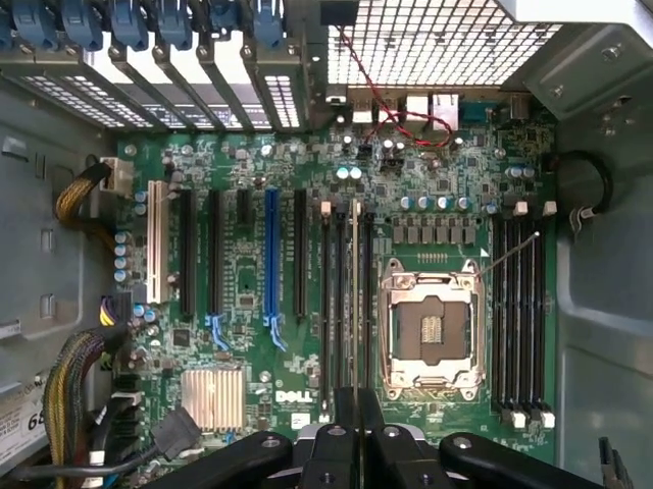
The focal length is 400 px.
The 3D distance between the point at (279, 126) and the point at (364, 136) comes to 6.3 centimetres.
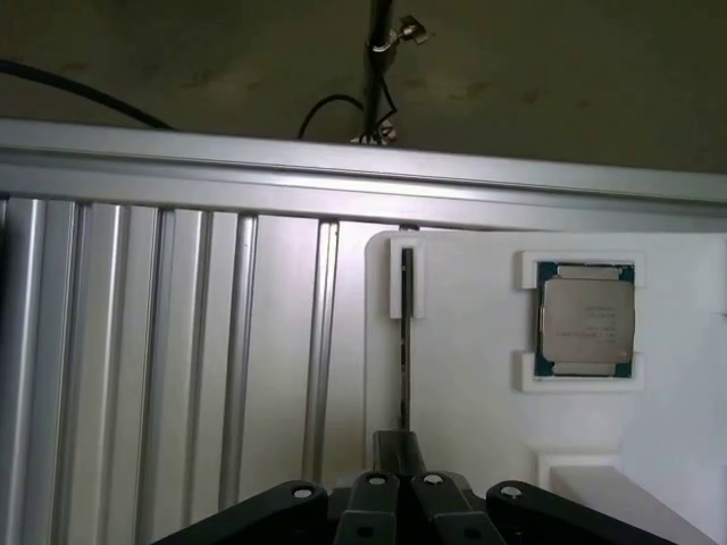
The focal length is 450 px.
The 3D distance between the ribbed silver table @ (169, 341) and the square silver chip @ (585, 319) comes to 19.4 centimetres.
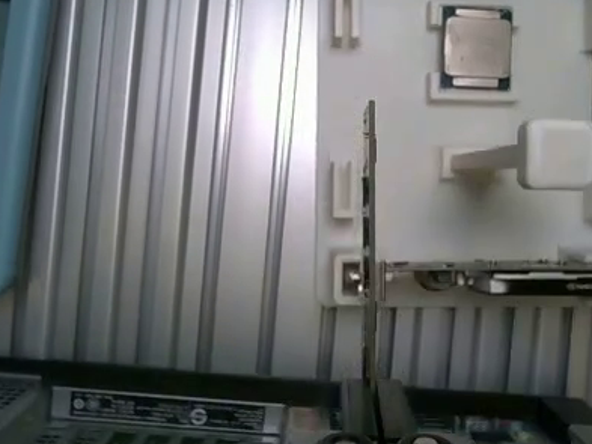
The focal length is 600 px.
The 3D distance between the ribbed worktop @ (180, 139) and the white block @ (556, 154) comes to 23.7 centimetres.
